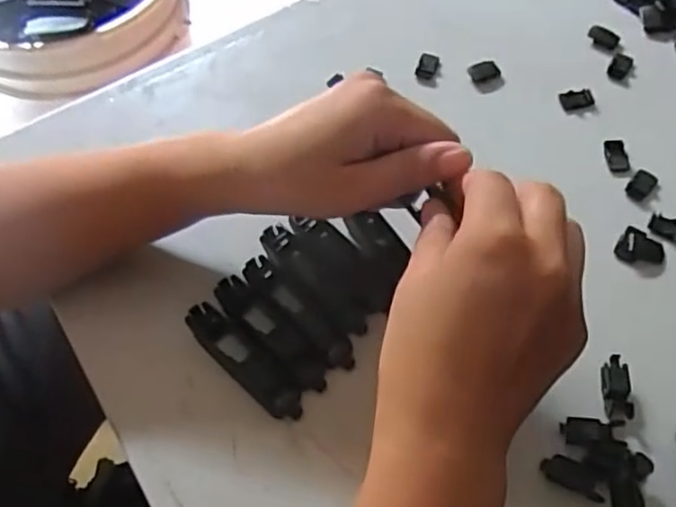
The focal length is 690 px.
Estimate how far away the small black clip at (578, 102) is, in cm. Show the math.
Edges: (560, 103), (592, 95)
Actual size ≈ 2.1 cm
Size in pixels = √((592 - 560)² + (103 - 95)²) = 33 px
Depth = focal length · actual size / size in pixels = 690 · 2.1 / 33 = 43.9 cm
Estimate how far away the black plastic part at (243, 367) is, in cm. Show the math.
Edges: (191, 308), (301, 414)
Actual size ≈ 7.7 cm
Size in pixels = √((301 - 191)² + (414 - 308)²) = 153 px
Depth = focal length · actual size / size in pixels = 690 · 7.7 / 153 = 34.7 cm
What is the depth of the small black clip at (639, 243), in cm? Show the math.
Edges: (613, 249), (664, 249)
Actual size ≈ 2.7 cm
Size in pixels = 664 - 613 = 51 px
Depth = focal length · actual size / size in pixels = 690 · 2.7 / 51 = 36.5 cm
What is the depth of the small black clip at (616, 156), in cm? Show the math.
Edges: (611, 139), (621, 173)
Actual size ≈ 2.0 cm
Size in pixels = √((621 - 611)² + (173 - 139)²) = 35 px
Depth = focal length · actual size / size in pixels = 690 · 2.0 / 35 = 39.4 cm
